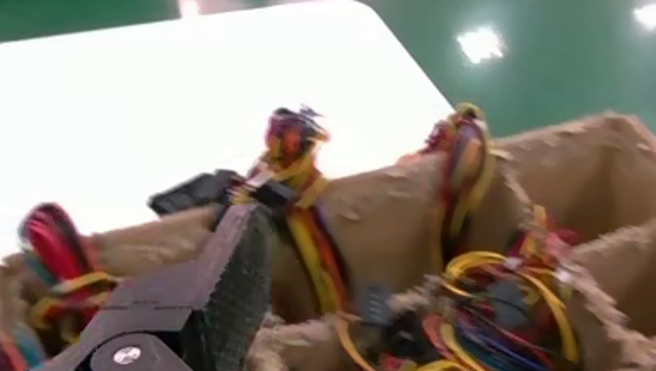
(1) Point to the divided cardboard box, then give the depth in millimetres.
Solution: (614,153), 494 mm
